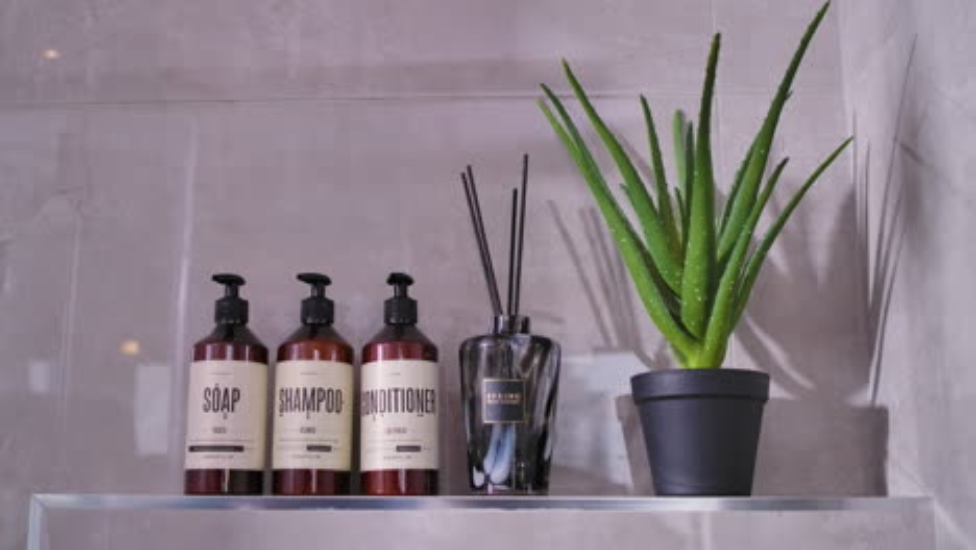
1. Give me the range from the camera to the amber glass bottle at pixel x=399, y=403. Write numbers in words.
Five feet
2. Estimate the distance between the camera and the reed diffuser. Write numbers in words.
Five feet
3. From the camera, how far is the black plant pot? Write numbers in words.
Five feet
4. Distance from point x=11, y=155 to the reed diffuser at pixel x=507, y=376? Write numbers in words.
Two feet
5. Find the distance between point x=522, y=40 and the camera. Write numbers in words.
Six feet
